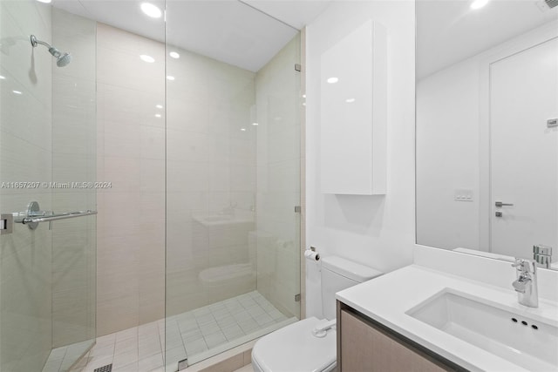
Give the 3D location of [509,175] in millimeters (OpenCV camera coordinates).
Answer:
(879, -40, 858)

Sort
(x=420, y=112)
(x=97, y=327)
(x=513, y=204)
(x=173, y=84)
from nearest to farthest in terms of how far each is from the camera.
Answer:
(x=513, y=204)
(x=420, y=112)
(x=173, y=84)
(x=97, y=327)

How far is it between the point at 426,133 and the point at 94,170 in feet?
7.33

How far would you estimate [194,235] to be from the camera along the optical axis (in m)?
1.53

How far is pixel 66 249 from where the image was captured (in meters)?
1.51

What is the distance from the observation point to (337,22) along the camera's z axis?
155 centimetres

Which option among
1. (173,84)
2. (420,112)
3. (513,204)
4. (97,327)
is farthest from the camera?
(97,327)

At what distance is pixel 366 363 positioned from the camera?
718 mm

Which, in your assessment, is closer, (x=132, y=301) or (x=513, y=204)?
(x=513, y=204)

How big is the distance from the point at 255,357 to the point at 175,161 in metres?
1.20

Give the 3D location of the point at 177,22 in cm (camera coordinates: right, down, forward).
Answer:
(-65, -105, 144)

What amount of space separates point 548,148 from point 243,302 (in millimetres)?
1807

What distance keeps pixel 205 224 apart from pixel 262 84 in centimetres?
113

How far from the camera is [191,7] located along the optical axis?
1468 millimetres

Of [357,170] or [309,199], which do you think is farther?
[309,199]

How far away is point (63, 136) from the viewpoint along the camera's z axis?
4.80ft

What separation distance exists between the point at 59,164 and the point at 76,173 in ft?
0.39

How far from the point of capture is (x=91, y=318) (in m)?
1.69

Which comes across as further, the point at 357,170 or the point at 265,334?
the point at 265,334

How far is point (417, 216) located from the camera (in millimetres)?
1119

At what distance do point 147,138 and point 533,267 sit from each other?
94.8 inches

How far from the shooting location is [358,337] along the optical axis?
0.75 metres

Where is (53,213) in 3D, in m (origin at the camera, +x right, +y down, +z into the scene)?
(-1.35, 0.16, 1.35)
